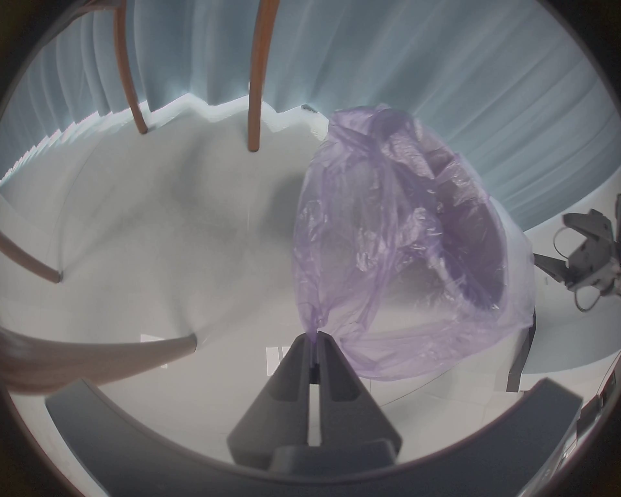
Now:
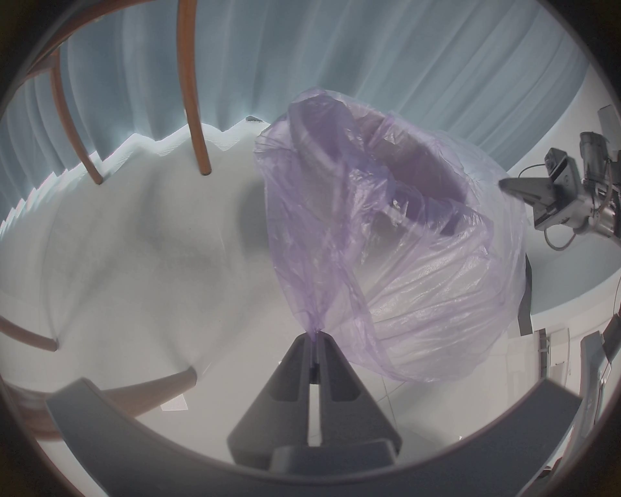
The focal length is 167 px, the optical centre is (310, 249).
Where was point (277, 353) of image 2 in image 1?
[279, 342]
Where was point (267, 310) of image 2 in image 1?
[281, 298]
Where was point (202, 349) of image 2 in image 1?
[208, 319]
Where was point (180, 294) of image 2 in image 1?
[200, 261]
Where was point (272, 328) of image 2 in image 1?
[280, 317]
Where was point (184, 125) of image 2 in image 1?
[241, 97]
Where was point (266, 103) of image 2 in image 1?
[325, 96]
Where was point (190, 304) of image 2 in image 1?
[207, 273]
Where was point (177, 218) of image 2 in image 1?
[214, 186]
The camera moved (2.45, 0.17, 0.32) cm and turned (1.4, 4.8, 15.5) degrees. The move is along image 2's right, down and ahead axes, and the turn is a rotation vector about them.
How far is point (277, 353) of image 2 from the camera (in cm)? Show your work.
Same point in image 1: (279, 342)
Lens distortion: too large to triangulate
Depth by eye ~ 24.1 cm
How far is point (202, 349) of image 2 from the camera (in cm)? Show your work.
Same point in image 1: (208, 319)
Lens distortion: too large to triangulate
Depth by eye ~ 20.9 cm
